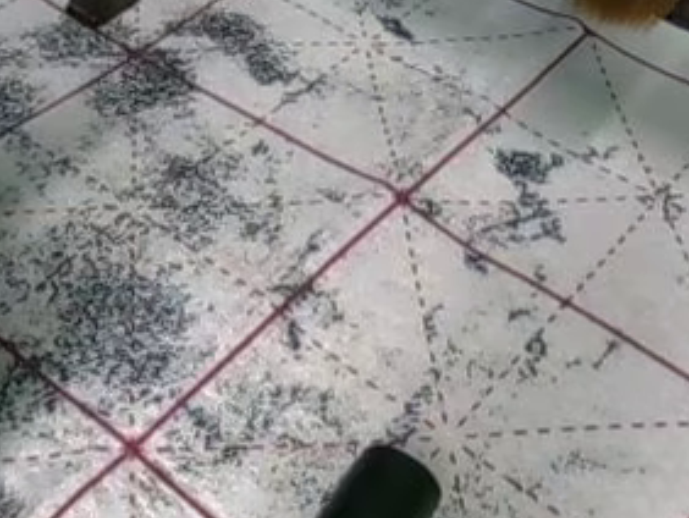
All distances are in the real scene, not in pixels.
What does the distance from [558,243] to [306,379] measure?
0.080m

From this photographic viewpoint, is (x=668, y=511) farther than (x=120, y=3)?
No

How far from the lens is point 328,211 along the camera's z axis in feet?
0.850

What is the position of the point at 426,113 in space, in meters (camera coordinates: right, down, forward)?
(0.023, -0.041, 0.289)

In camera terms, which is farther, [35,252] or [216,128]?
[216,128]

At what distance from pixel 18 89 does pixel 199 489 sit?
14.3 centimetres

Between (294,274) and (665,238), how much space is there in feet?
0.323

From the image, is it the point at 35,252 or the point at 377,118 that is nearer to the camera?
the point at 35,252

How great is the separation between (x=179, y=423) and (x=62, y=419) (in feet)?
0.087

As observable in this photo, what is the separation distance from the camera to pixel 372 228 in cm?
25.7

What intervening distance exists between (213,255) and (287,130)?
52 mm

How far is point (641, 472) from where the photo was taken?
0.217 metres

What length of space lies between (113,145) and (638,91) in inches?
6.14

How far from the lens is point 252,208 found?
25.7 cm

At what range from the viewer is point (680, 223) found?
269 mm

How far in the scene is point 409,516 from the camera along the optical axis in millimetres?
190

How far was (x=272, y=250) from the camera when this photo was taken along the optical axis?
0.248m

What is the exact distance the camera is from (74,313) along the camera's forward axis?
0.748 ft

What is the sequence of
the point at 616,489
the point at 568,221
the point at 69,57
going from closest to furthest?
the point at 616,489 → the point at 568,221 → the point at 69,57

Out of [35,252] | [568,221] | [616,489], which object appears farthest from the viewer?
[568,221]

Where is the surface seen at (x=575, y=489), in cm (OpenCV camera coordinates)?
(4.9, 5.0, 21.3)

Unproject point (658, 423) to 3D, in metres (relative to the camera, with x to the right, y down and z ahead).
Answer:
(0.070, 0.038, 0.226)

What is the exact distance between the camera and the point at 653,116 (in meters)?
0.298
